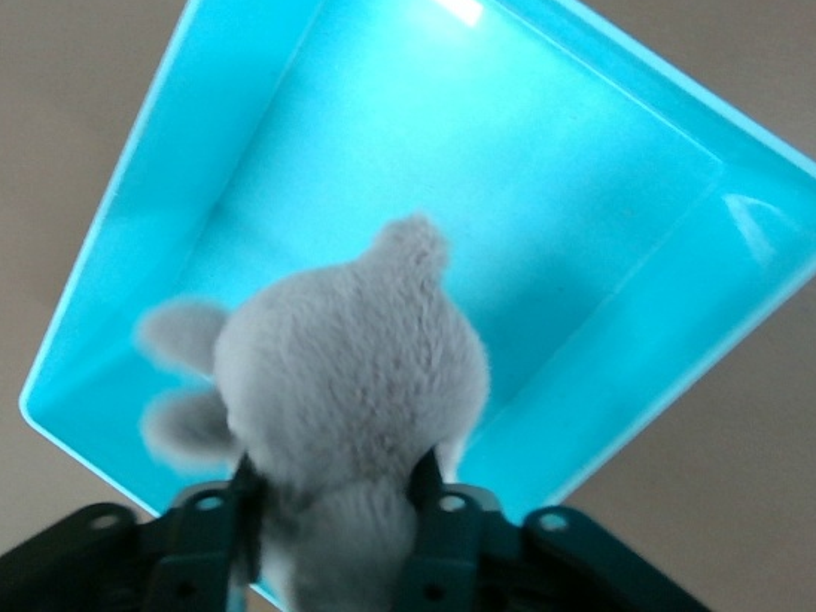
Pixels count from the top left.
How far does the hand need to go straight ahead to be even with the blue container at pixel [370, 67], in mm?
158 millimetres.
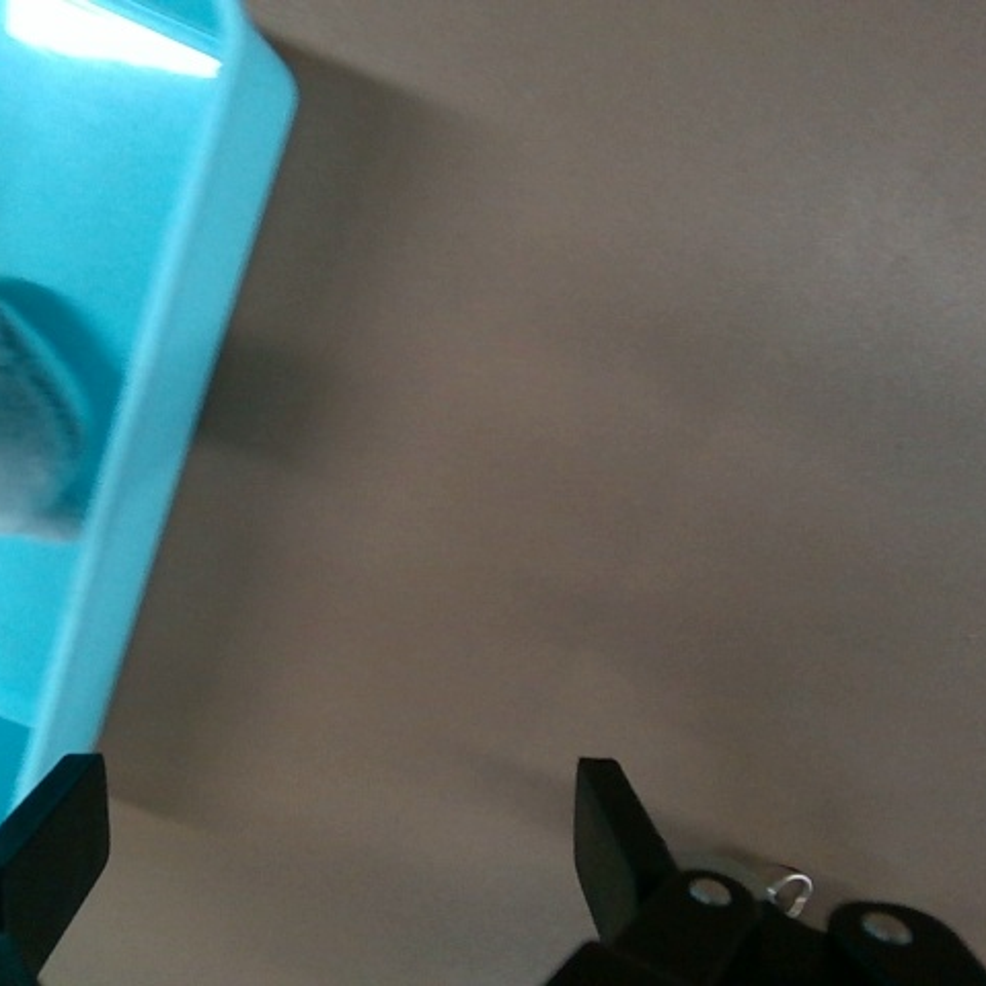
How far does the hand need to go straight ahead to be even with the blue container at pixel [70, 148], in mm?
122 millimetres.
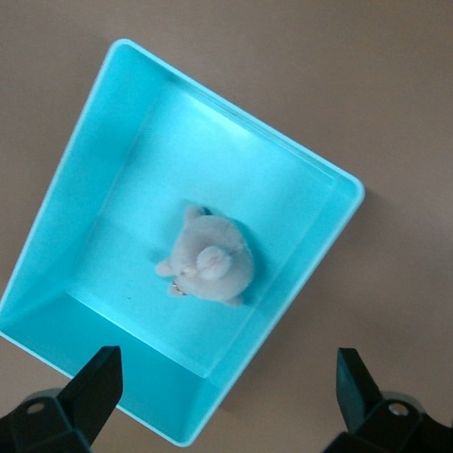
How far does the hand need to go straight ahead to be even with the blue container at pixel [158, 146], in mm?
260 millimetres.
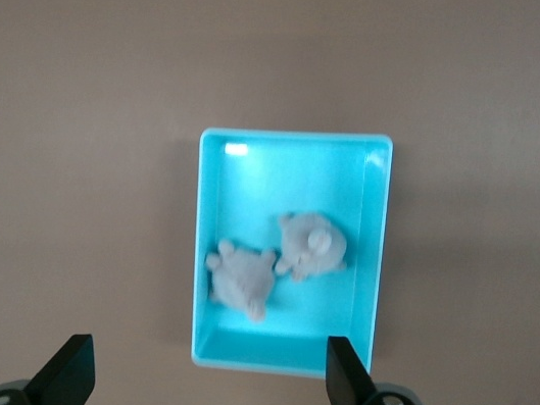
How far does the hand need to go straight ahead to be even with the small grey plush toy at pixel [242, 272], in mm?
394 millimetres.
